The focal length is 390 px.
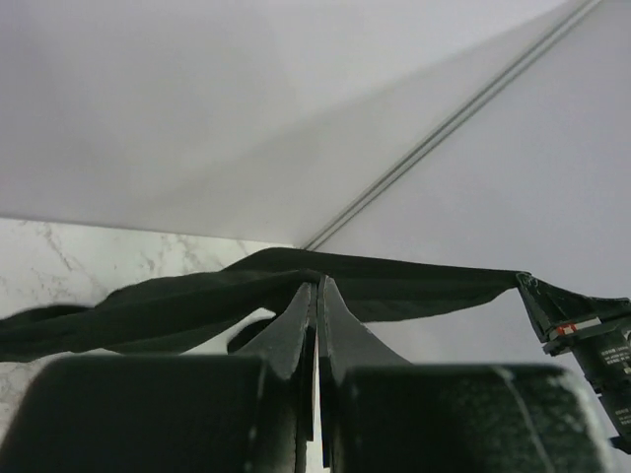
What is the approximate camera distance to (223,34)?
0.527 meters

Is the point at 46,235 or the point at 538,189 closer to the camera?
the point at 46,235

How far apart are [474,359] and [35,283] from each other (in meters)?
0.854

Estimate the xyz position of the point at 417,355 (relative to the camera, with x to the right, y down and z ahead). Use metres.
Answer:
(0.233, 0.283, 0.932)

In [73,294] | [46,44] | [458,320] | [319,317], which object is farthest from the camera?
[458,320]

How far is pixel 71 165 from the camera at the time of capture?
1.996 ft

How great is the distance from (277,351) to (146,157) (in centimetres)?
66.3

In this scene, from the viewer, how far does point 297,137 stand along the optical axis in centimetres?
76.3

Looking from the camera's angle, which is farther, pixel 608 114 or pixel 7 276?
pixel 608 114

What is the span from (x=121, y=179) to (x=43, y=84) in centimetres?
21.0

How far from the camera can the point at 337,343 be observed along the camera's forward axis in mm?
86

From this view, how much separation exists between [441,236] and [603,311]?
0.496 metres

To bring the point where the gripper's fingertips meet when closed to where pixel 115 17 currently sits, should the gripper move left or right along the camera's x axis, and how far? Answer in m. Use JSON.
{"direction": "left", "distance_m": 0.243}

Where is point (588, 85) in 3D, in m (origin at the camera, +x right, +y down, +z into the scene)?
(0.532, -0.305, 0.761)

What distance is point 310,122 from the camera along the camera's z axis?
744mm

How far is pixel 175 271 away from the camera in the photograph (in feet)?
2.653

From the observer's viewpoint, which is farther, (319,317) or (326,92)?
(326,92)

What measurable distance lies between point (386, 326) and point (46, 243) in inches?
29.81

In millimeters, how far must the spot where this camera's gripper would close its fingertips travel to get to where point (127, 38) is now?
492

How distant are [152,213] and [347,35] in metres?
0.502

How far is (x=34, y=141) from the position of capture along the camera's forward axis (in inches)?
21.61

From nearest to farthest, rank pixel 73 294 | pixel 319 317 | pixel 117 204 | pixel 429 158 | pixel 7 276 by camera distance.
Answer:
pixel 319 317
pixel 7 276
pixel 73 294
pixel 117 204
pixel 429 158

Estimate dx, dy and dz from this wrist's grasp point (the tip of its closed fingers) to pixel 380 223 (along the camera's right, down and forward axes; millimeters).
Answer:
(160, -59, 888)

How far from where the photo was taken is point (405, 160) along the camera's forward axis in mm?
983

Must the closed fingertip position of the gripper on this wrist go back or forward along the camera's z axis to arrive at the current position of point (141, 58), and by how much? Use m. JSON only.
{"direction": "forward", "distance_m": 0.361}

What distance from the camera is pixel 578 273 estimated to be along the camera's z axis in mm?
746

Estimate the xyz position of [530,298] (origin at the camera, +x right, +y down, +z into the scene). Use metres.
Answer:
(0.261, 0.075, 0.478)
